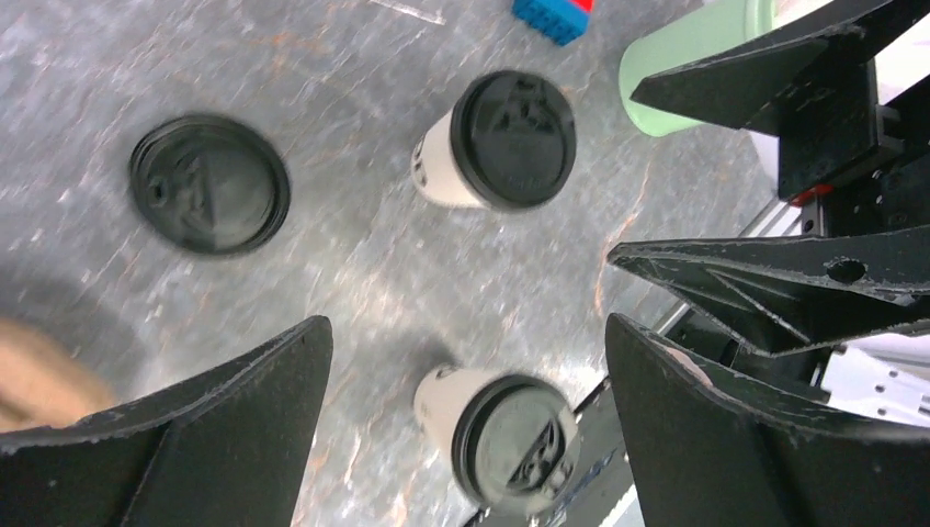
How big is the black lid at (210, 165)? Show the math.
Actual span ≈ 8.9 cm
Edge pixels: (210, 114), (210, 254)
Apparent span = 254 - 114 = 140 px
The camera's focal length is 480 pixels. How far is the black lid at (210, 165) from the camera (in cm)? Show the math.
Distance = focal length · actual span / apparent span = 480 · 8.9 / 140 = 30.5 cm
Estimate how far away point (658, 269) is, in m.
0.190
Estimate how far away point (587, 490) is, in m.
0.476
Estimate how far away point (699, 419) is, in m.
0.087
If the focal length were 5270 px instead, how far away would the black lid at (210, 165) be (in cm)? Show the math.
Distance = focal length · actual span / apparent span = 5270 · 8.9 / 140 = 335.0 cm
